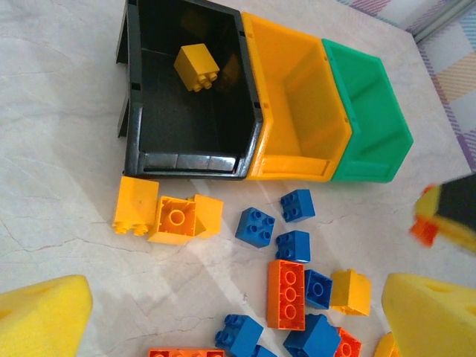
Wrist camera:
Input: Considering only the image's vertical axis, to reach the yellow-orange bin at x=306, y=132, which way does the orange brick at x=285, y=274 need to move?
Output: up
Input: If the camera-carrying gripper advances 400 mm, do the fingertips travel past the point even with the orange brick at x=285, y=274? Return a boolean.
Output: true
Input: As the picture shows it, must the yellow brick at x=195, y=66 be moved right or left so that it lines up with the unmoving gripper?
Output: right
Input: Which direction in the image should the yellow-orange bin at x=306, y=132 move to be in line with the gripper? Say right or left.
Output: left
